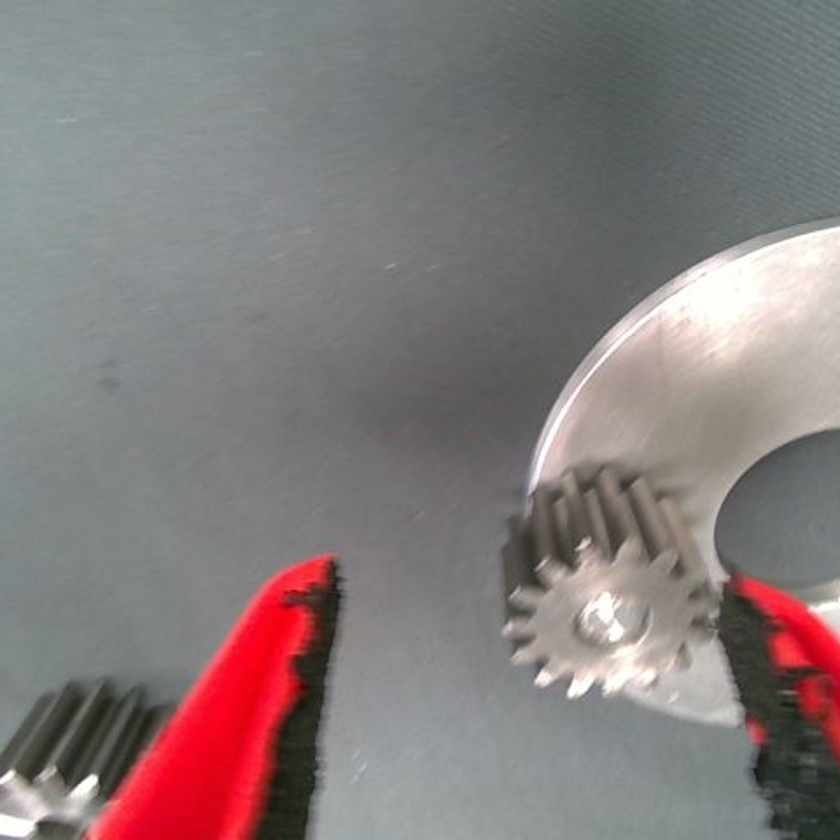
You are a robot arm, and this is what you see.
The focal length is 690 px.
Question: The round metal plate seen at (760, 350) is the destination. Which way should the smaller gear be pushed: left or right?
Answer: right

Question: In this photo, which way must the smaller gear travel vertically to reach the round metal plate seen at (760, 350): up or down?
Answer: up

Question: Can you tell me if the smaller gear is narrow enough for a gripper that opens to 3 inches?
Answer: yep

